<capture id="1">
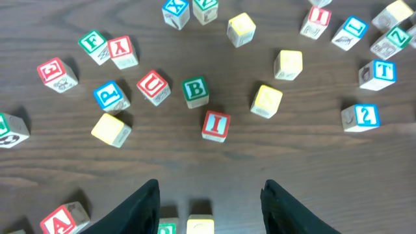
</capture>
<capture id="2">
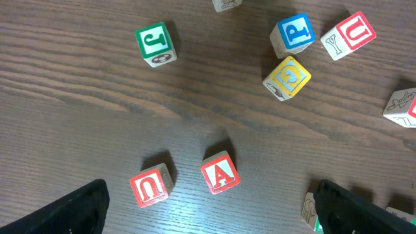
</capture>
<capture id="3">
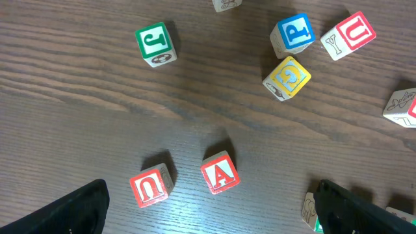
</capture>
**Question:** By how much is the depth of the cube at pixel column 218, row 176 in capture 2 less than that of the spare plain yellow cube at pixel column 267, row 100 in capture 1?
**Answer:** 7.1 cm

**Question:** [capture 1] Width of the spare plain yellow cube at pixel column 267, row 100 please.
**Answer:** 3.2 cm

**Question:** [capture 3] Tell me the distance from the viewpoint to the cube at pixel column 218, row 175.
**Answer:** 19.8 cm

